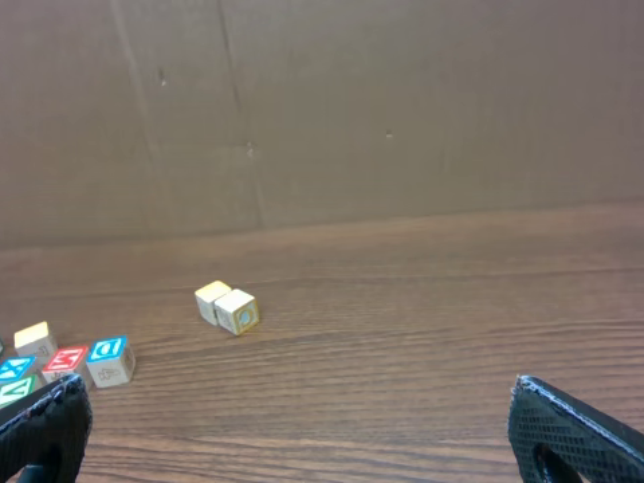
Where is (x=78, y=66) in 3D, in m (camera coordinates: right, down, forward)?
(-0.336, -0.242, 0.576)

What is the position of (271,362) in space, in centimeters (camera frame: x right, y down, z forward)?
(-4.6, 10.8, 38.8)

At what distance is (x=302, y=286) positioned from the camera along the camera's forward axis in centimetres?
50.2

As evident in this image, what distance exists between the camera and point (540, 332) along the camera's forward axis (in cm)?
38.6

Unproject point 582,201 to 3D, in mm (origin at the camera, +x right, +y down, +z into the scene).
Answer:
(345, -53, 594)

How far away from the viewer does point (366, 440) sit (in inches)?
12.01

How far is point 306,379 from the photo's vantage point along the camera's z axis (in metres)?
0.365

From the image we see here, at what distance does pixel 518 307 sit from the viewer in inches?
16.48

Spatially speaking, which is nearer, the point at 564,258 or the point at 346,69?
the point at 564,258

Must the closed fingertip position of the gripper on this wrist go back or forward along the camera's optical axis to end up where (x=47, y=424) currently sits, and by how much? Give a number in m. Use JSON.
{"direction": "back", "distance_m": 0.018}

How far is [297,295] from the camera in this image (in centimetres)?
48.5

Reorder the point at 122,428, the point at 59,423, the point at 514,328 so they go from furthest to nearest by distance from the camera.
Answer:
the point at 514,328, the point at 122,428, the point at 59,423

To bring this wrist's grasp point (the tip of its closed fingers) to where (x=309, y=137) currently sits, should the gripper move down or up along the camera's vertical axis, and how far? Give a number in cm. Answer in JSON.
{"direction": "up", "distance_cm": 17.6}

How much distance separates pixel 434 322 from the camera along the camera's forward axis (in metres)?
0.414

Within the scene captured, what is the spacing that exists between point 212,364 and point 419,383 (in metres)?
0.183

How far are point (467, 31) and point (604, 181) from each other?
0.868 ft

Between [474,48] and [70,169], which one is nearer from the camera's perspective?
[474,48]

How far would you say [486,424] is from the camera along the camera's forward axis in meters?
0.307

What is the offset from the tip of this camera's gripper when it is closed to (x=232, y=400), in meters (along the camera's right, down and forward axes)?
(-0.068, 0.096, 0.257)

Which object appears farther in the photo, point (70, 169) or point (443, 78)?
point (70, 169)

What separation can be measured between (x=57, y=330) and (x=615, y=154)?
0.707 meters

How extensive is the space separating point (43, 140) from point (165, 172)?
0.196 metres

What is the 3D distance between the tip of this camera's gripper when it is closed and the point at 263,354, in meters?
0.317

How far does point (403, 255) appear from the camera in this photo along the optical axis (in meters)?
0.536

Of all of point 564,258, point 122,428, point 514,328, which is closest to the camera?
point 122,428

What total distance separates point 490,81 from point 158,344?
488 millimetres

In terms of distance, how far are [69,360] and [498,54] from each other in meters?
0.567
